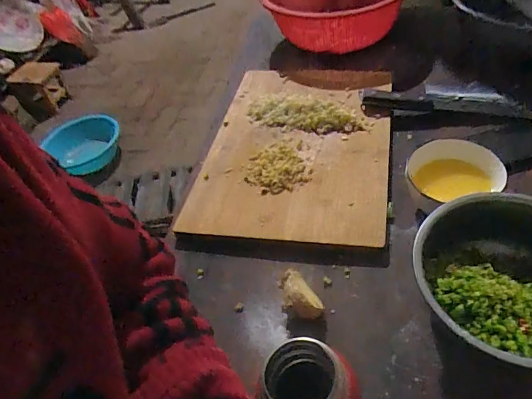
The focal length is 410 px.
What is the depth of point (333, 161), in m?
0.634
